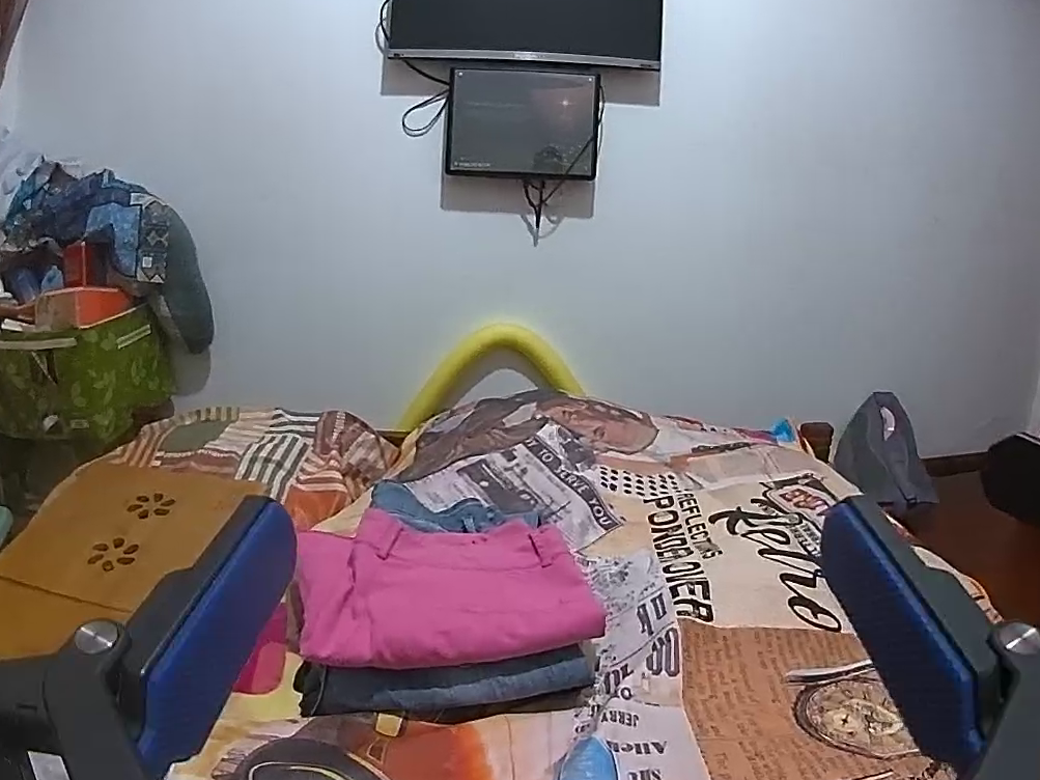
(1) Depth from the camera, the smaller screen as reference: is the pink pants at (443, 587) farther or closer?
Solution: closer
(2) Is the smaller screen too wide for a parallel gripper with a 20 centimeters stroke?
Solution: yes
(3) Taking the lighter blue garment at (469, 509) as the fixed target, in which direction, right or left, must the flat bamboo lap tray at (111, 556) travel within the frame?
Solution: right
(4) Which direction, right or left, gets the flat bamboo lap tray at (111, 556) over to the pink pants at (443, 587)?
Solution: right
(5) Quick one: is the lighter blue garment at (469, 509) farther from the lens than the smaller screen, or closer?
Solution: closer
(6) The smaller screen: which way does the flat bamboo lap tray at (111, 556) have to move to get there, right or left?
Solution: right
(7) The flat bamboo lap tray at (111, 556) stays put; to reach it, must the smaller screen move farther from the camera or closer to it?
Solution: closer
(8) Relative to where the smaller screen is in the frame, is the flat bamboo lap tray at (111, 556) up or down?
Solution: down
